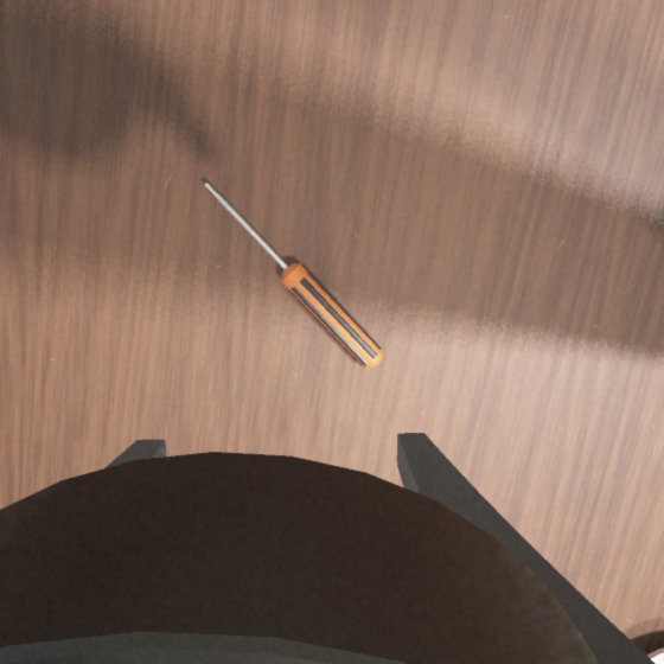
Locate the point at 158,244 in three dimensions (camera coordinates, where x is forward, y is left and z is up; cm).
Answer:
(34.9, 10.4, 5.2)

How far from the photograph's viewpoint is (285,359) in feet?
1.204

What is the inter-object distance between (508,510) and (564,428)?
6.8 cm

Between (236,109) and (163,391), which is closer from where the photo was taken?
(236,109)

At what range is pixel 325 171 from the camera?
0.341 metres

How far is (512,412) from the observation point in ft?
1.237

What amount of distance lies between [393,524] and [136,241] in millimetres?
332

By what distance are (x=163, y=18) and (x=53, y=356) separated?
209 millimetres

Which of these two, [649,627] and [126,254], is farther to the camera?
[649,627]

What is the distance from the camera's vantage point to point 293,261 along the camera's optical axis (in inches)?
13.88

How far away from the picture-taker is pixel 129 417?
0.375 meters

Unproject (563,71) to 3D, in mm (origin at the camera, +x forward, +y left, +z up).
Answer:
(330, -131, 147)

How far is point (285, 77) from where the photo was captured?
1.078 feet

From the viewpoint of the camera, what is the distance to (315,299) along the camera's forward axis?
0.342 meters

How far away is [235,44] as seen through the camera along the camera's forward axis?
0.324 meters

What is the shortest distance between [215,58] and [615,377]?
1.017 feet

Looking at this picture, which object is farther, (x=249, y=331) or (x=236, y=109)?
(x=249, y=331)

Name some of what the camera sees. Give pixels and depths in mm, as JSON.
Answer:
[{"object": "screwdriver", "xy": [317, 300], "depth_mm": 342}]
